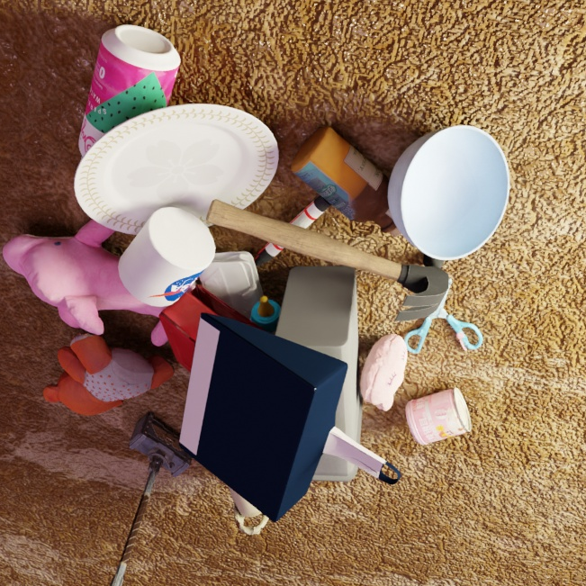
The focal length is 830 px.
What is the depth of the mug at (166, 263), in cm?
104.2
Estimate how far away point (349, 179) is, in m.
0.956
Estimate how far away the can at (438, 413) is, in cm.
119.3
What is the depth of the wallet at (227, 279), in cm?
111.9
